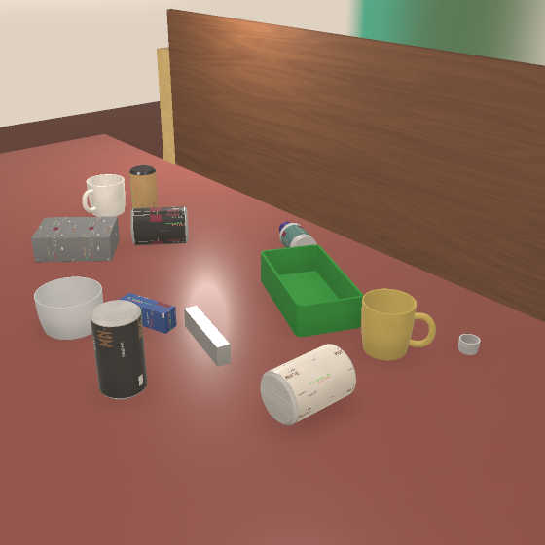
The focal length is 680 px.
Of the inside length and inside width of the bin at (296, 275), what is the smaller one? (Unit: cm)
About 10.4 cm.

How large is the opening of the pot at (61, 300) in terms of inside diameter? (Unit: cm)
About 10.1 cm.

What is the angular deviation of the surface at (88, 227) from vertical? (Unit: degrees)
About 90°.

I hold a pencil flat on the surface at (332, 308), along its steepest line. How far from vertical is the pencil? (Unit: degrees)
About 0°.

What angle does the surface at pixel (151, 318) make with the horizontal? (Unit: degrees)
About 90°.

